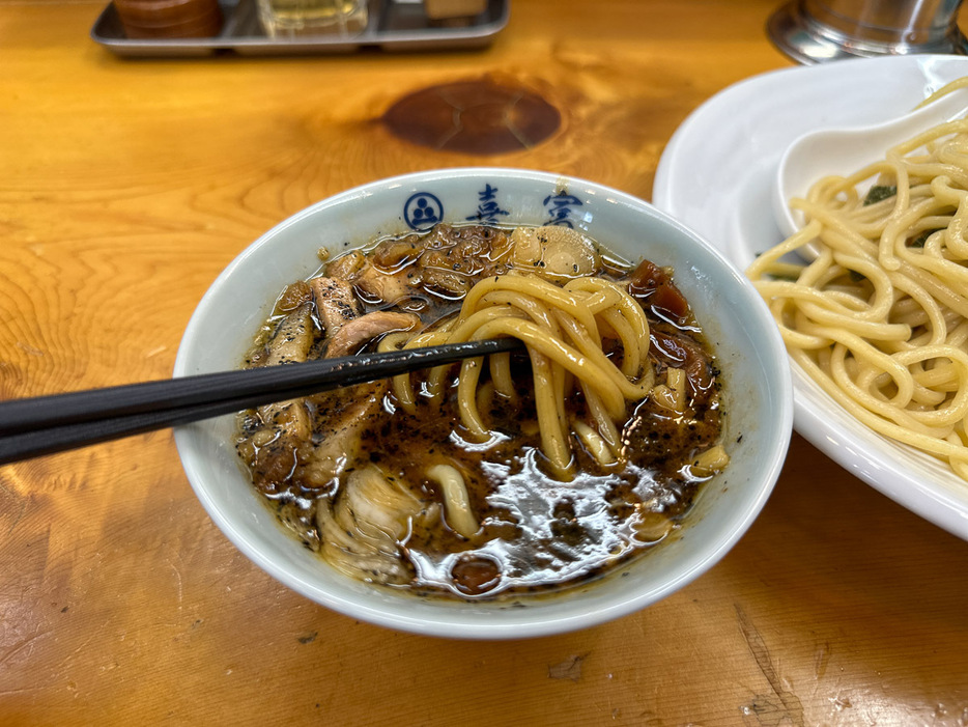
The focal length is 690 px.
Guess how far the bowl rim located at (467, 615) is from the lens. Round it. Say it as you would aloud.
Fifteen centimetres
Please tell me the depth of the surface at (333, 473) as seen from the camera. Round it. Say it as you would aloud.
Twenty centimetres
What's the as-the-crow-flies distance from the surface at (369, 521) to the bowl rim located at (467, 615)? Round it. Say it as you would aloud.
Five centimetres
The surface at (176, 621) and the surface at (661, 356): distance? Round it. Say it as you would aloud.
Sixteen centimetres
For this image, determine the depth of the surface at (176, 621). Round it. Say it as you would aloud.
Twenty centimetres
How far from the camera would you say the surface at (369, 521) is? Round it. Say it as you would aloud.
Eighteen centimetres
The surface at (661, 356) is how far from the camera? Round it. Say it as you would aloud.
Twenty-two centimetres
